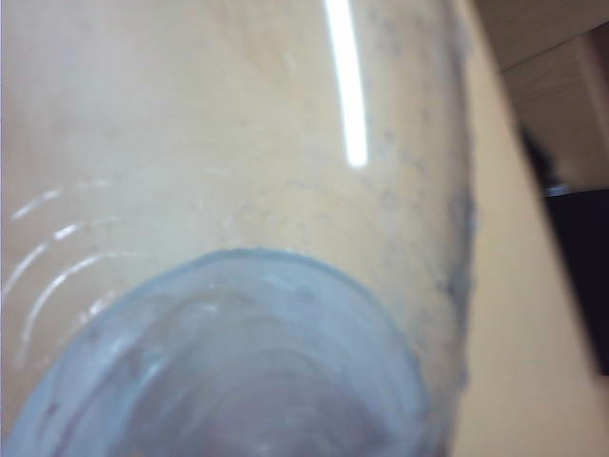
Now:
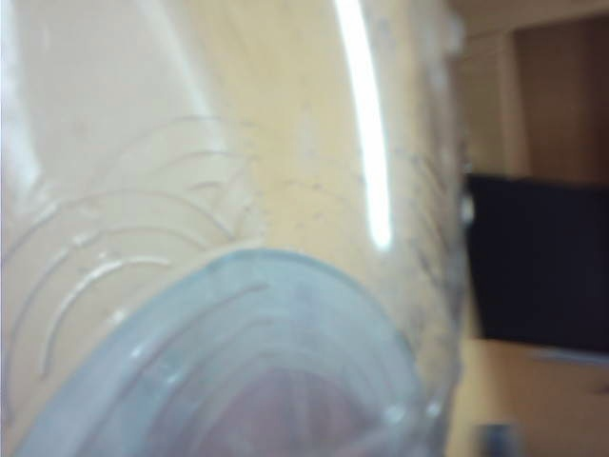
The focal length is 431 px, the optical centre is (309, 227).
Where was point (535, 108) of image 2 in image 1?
out of view
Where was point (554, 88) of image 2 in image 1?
out of view
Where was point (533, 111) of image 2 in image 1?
out of view
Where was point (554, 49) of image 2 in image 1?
out of view
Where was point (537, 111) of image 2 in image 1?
out of view
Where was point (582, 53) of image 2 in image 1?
out of view
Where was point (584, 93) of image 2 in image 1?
out of view
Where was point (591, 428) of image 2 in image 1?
out of view
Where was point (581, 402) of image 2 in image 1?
out of view
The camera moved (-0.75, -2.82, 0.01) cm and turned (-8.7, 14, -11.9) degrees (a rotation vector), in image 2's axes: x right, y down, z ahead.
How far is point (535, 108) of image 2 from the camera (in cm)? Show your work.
Match in image 1: out of view, so can't triangulate
Depth: about 137.0 cm
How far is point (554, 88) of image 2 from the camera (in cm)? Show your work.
Match in image 1: out of view, so can't triangulate
Depth: about 132.9 cm
